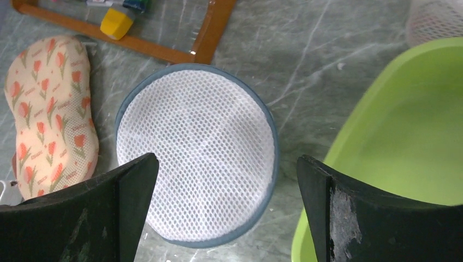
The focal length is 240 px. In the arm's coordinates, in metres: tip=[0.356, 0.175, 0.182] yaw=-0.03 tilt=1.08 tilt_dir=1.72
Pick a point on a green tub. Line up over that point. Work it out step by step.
Green tub: pixel (396, 149)
Going straight down, the gripper lands at: (249, 162)
Offset right in the picture ≈ 0.140 m
Offset up in the picture ≈ 0.016 m
Picture right, in the arm's axes = (cos(yaw), sin(yaw)) = (cos(-0.03), sin(-0.03)) = (1.000, -0.030)
Picture up, in the arm's axes = (-sin(yaw), cos(yaw)) = (0.030, 1.000)
Move = offset right · picture right + offset up · picture up = 0.140 · (1.000, -0.030) + 0.016 · (0.030, 1.000) = (0.140, 0.012) m
Target = tip + move = (0.356, 0.175) + (0.140, 0.012) = (0.496, 0.187) m
Length of the move = √(0.140² + 0.012²) = 0.141 m
Lined up before the move (within 0.02 m)? 0.141 ≥ 0.02, so no
